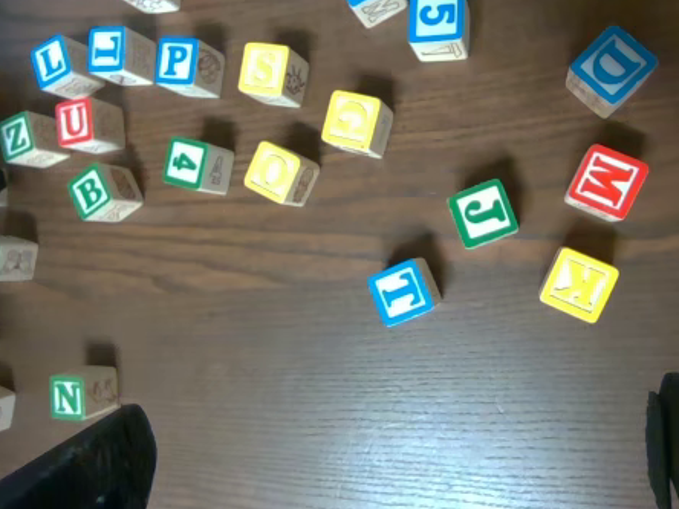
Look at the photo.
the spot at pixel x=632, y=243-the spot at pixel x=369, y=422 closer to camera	the spot at pixel x=632, y=243
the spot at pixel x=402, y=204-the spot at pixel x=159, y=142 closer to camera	the spot at pixel x=402, y=204
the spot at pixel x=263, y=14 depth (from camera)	336 millimeters
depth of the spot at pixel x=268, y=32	335 millimeters
